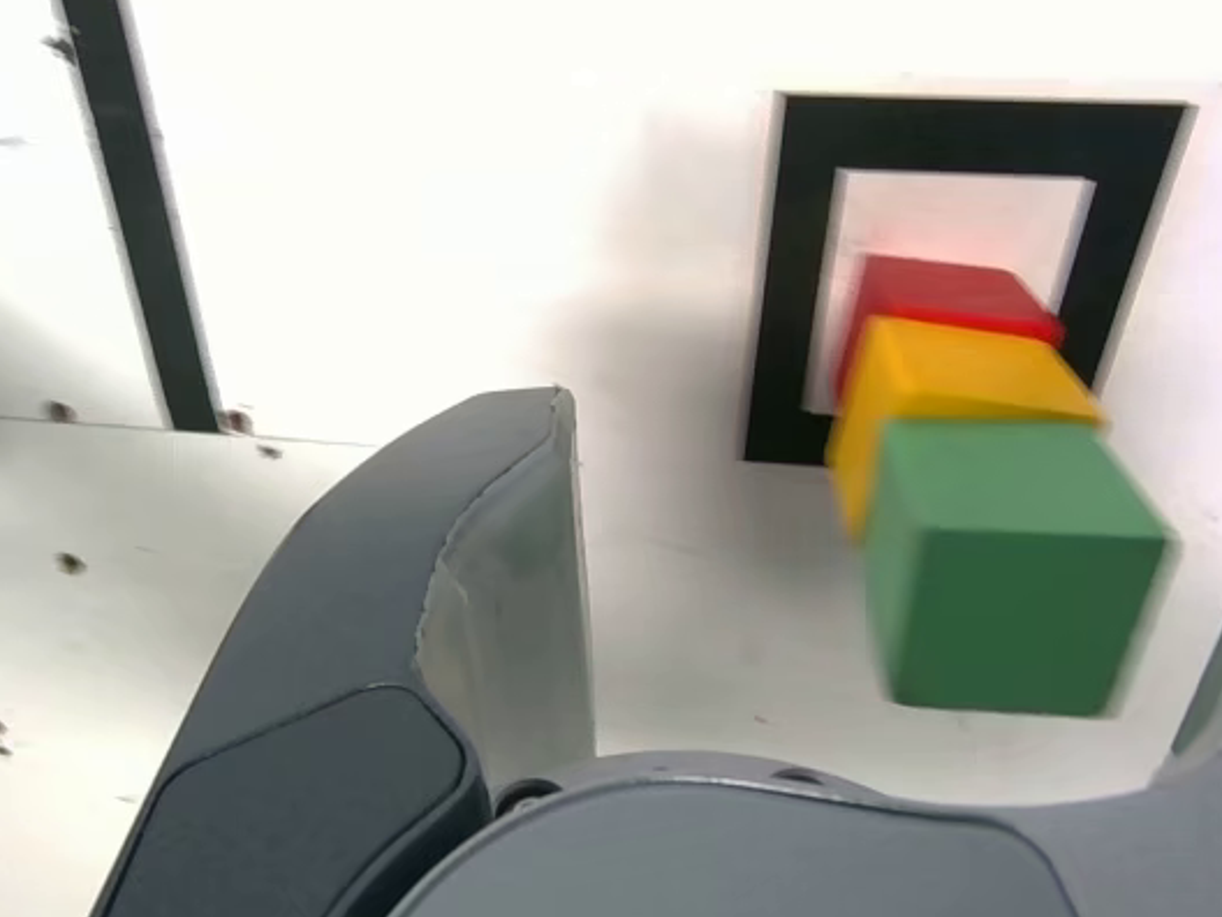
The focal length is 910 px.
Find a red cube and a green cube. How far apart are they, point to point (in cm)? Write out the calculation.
Red cube: at (931, 292), depth ≈ 22.2 cm
Green cube: at (1014, 543), depth ≈ 15.0 cm
Offset across the image ≈ 5.9 cm
Depth offset = 22.2 − 15.0 = 7.2 cm
Distance = √(offset across the image² + depth offset²) = √(5.9² + 7.2²) = 9.3 cm
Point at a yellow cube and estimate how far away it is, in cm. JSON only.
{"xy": [922, 369], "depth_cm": 18.7}
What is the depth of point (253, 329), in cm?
28.0
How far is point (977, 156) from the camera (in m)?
0.23
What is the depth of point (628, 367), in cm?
27.0
